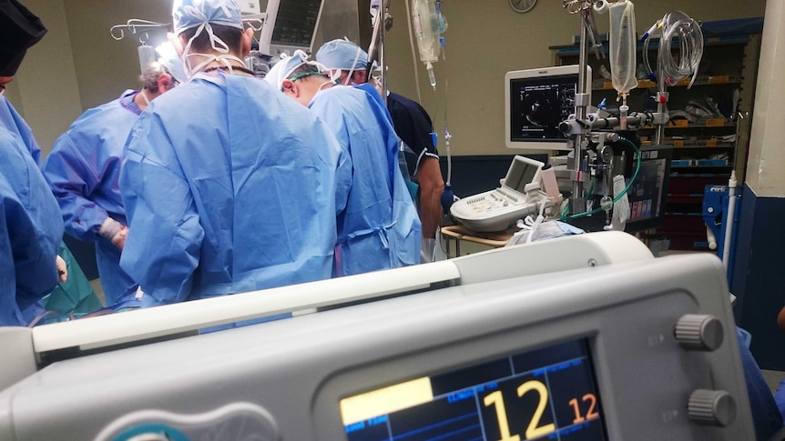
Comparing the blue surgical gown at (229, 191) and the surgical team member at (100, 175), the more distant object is the surgical team member.
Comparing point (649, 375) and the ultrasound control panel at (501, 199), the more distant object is the ultrasound control panel at (501, 199).
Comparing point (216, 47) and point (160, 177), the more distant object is point (216, 47).
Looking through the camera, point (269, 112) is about 176cm away.
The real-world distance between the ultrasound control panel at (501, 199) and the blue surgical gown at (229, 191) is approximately 155cm.
